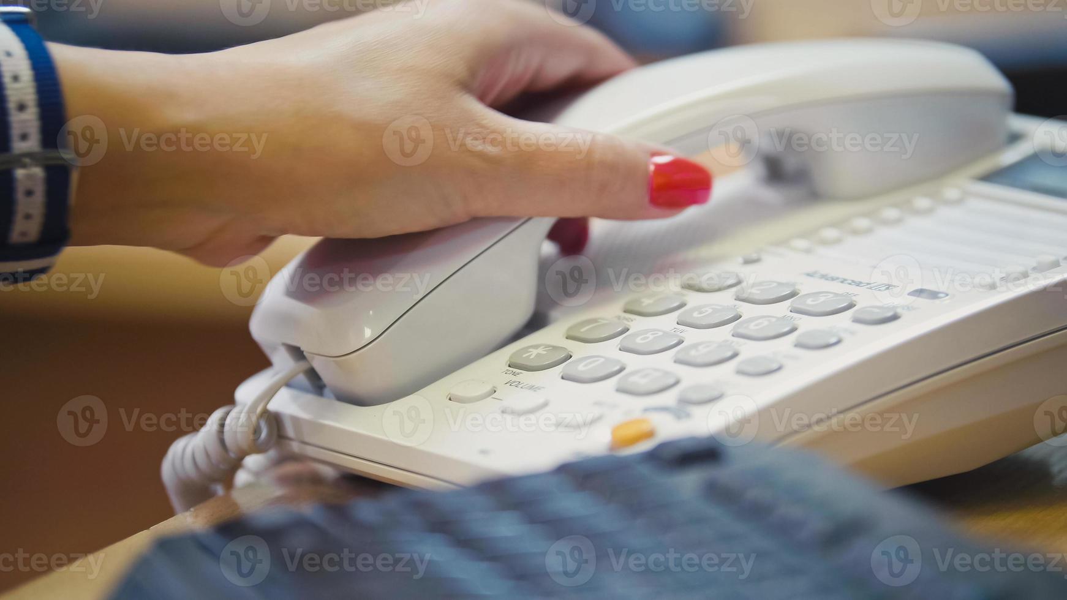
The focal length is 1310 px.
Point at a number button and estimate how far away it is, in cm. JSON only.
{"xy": [764, 328], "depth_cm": 29.7}
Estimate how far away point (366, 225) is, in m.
0.329
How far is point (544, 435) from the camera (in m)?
0.277
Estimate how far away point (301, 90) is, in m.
0.318
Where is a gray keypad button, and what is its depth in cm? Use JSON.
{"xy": [705, 354], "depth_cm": 29.1}
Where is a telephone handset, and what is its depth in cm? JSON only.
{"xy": [640, 109], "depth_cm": 36.5}
